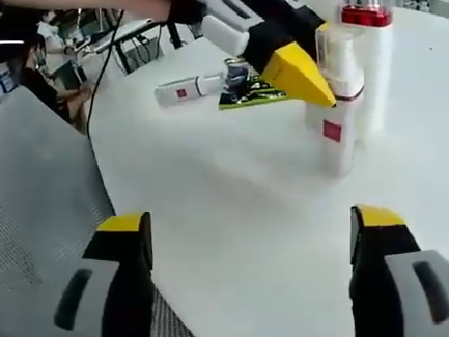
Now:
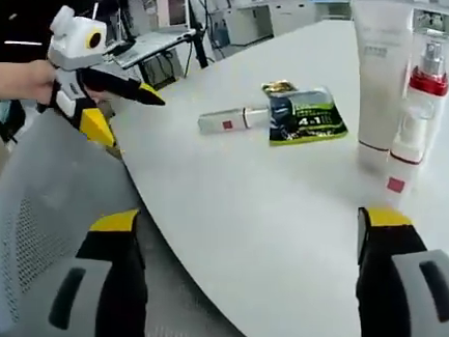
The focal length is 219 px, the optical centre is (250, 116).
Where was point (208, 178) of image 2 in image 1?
[156, 142]
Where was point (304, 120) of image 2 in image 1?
[256, 85]
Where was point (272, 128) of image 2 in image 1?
[223, 93]
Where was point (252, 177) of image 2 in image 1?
[195, 139]
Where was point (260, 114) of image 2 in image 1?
[213, 81]
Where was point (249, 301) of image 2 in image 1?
[171, 262]
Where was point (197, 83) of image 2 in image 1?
[166, 62]
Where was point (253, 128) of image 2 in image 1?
[207, 95]
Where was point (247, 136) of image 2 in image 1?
[200, 103]
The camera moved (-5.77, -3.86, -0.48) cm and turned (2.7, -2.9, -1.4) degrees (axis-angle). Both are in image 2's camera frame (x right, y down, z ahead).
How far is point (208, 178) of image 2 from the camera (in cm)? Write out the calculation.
In image 1: (156, 142)
Lens distortion: too large to triangulate
Estimated depth ≈ 28.1 cm
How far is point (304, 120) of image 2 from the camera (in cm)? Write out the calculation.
In image 1: (256, 85)
Lens distortion: small
Corrected for the turn = (256, 85) rotated by (-2.7, 2.9, 1.4) degrees = (268, 96)
Parallax in x = 268 − 304 = -36 px
Pixels from centre = 268 − 250 = 18 px
Depth = (focal length × move right − pixels from centre × move ahead) ÷ parallax = (219 × (-5.77) − 18 × (-0.48)) ÷ (-36) = (-1263.63 − (-8.64)) ÷ (-36) = -1254.99 ÷ (-36) = 34.9 cm
